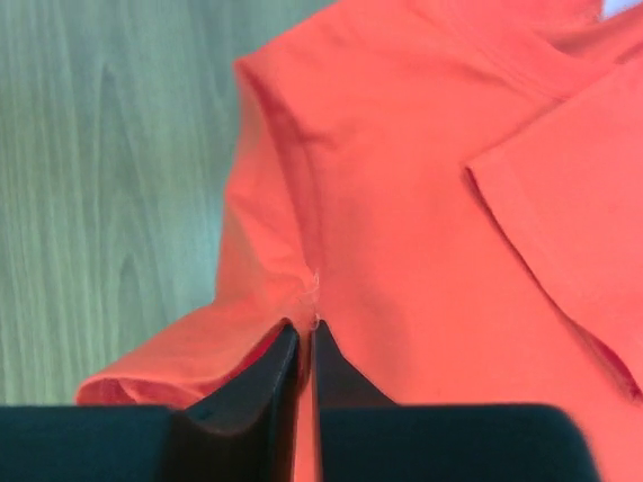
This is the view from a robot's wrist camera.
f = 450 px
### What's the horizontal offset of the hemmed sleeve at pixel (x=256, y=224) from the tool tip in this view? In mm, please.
Roughly 25 mm to the left.

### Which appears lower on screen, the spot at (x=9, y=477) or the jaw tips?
In the frame, the spot at (x=9, y=477) appears lower than the jaw tips.

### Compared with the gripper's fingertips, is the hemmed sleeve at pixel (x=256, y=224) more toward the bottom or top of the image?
The hemmed sleeve at pixel (x=256, y=224) is nearer the top of the image than the gripper's fingertips.

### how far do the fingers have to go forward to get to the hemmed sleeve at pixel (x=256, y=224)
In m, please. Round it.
0.07 m along the approach axis.

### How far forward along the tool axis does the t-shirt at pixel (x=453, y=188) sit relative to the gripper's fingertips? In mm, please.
104 mm.

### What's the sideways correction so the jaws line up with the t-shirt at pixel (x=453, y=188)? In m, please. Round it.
It's 0.08 m to the right.

